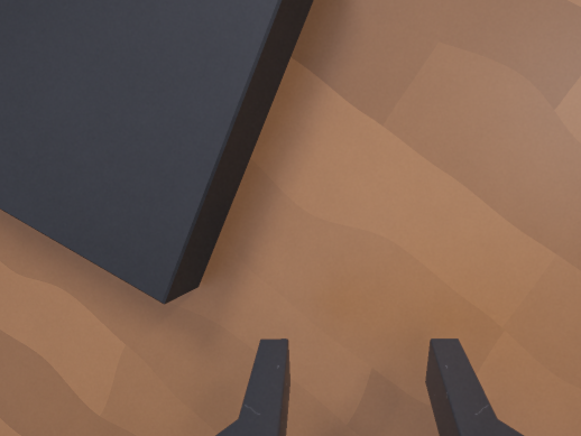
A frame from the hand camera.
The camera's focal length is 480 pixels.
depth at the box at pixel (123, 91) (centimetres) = 15.9
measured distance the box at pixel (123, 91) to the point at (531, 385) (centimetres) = 16.4
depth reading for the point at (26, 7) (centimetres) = 16.7
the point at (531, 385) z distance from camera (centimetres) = 15.2
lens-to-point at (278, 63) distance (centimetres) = 15.7
